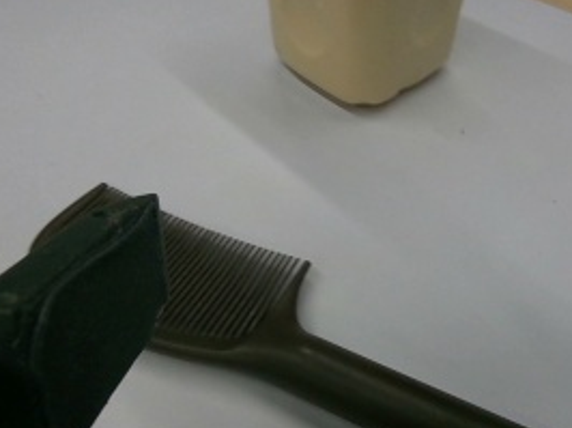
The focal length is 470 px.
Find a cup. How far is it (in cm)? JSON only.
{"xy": [364, 1], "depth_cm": 19.4}
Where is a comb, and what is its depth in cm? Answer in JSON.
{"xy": [241, 302], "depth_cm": 16.0}
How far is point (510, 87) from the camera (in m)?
0.26
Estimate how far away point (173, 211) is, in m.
0.20
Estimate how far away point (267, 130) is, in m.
0.23
